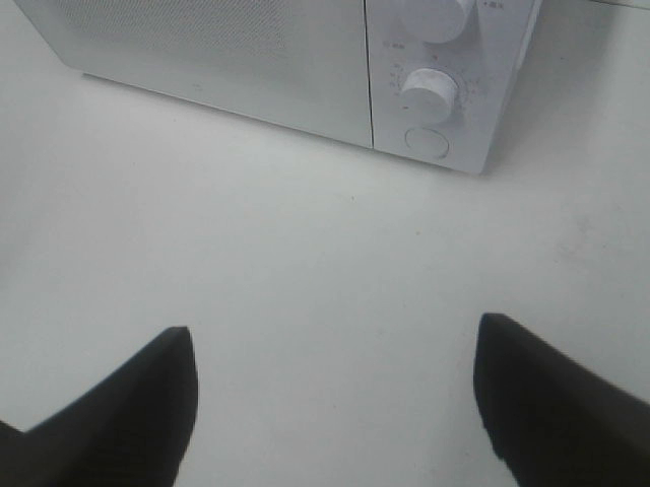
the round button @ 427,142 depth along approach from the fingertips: 29.7 cm.
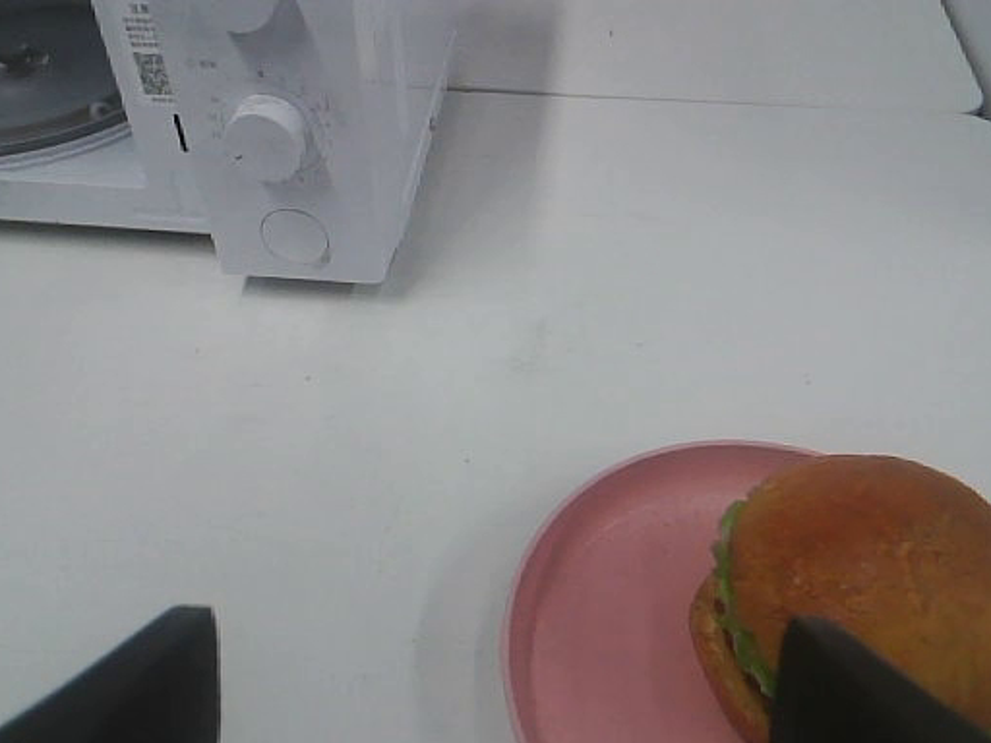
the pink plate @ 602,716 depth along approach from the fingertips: 19.8 cm.
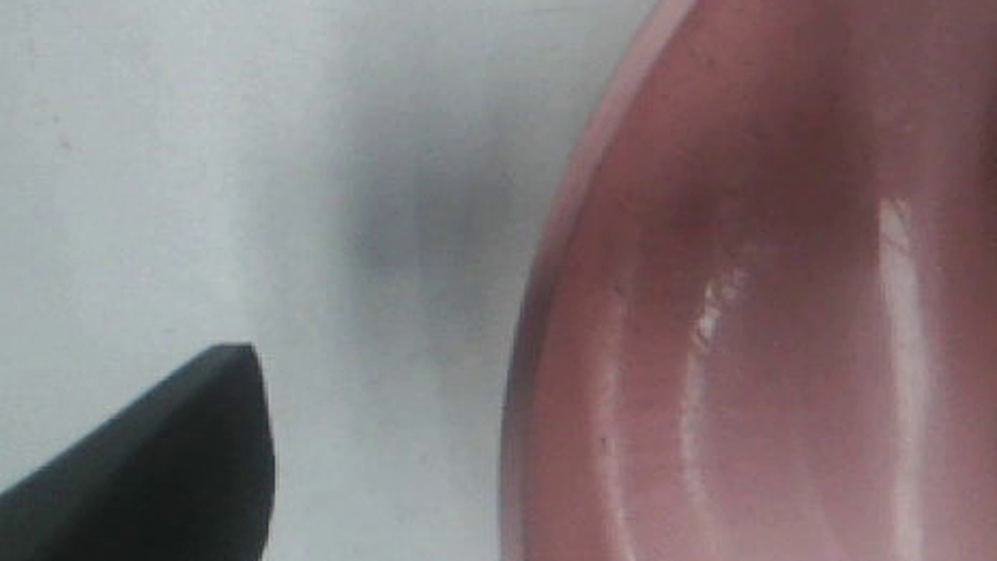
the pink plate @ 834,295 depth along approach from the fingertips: 2.7 cm.
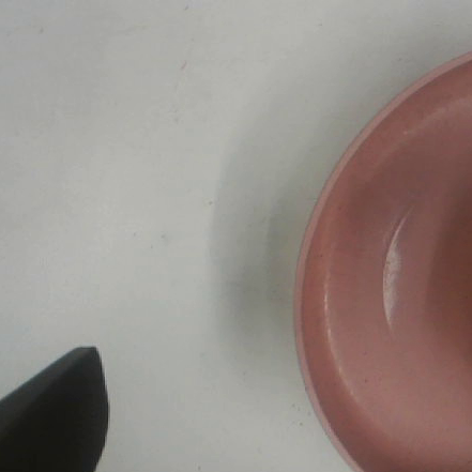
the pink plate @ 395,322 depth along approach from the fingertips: 11.0 cm.
